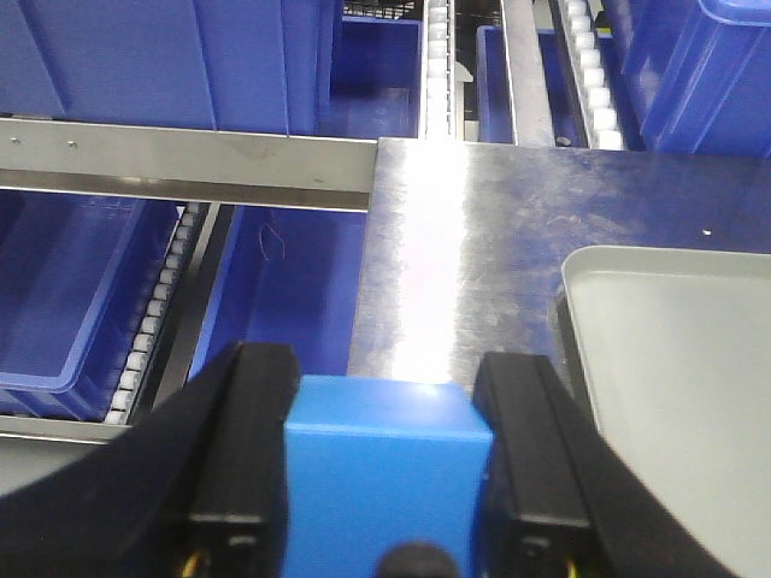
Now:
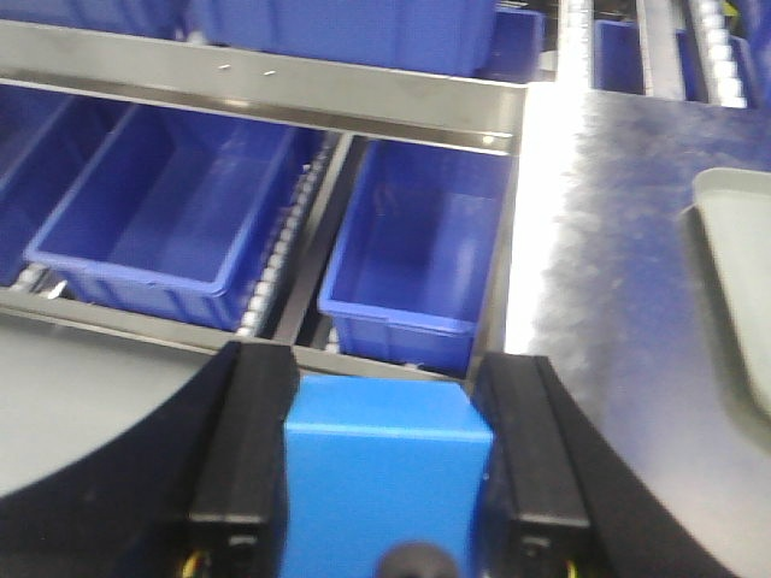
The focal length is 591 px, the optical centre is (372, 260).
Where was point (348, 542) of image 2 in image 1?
moved
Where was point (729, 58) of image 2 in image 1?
[602, 84]
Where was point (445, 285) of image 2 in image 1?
[343, 332]
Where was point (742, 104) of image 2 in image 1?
[619, 141]
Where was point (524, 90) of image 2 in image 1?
[374, 146]
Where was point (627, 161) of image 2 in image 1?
[489, 239]
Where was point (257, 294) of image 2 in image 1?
[130, 367]
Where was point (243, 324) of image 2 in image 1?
[113, 407]
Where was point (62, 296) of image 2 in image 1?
out of view
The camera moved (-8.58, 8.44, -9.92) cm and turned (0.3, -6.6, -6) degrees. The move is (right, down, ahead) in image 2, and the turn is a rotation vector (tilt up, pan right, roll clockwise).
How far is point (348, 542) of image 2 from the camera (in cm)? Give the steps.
Same point in image 1: it moved, so can't triangulate
Depth by eye ~ 9.5 cm
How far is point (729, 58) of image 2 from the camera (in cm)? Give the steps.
Same point in image 1: (602, 84)
Lens distortion: small
With the camera's turn undone = (602, 84) rotated by (-0.3, 6.6, 6) degrees = (702, 108)
Disparity in y = 108 - 58 = 50 px
Pixels from centre = 108 - 260 = -152 px
Depth = (focal length * move down - pixels from centre * move ahead) / disparity = (591 * 8.44 - (-152) * (-9.92)) / 50 = (4988.04 - 1507.84) / 50 = 3480.2 / 50 = 69.6 cm
